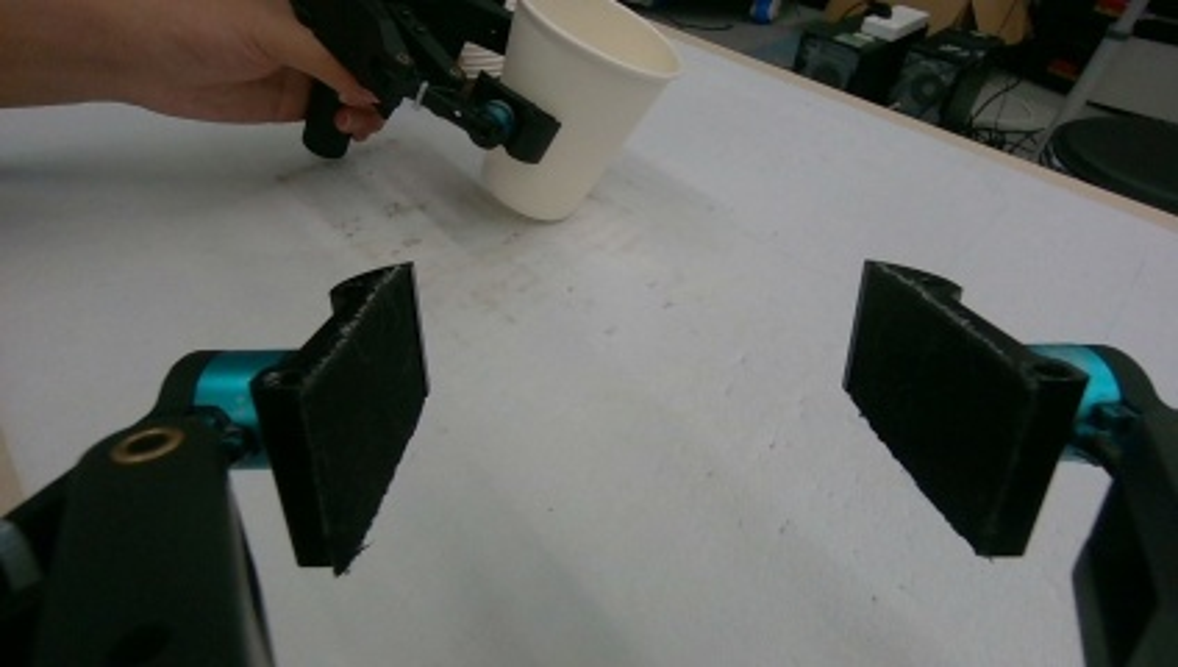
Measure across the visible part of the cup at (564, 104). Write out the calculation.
Physical span ≈ 6.2 cm
Endpoints: (507, 61), (620, 146)
Apparent span = √((620 - 507)² + (146 - 61)²) = 141 px
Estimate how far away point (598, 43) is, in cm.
29.4
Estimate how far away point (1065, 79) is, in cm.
221.6
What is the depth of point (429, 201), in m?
0.318
